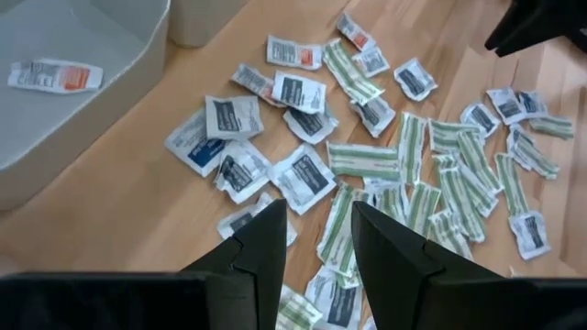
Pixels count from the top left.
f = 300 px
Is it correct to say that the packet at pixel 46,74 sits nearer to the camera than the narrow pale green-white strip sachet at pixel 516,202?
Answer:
yes
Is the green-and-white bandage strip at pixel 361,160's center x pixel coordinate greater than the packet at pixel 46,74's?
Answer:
yes
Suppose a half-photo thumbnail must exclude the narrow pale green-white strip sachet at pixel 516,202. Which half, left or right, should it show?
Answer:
left
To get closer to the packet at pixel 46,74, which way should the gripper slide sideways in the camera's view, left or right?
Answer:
left
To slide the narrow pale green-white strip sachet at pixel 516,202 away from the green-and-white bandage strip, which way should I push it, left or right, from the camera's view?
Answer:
right
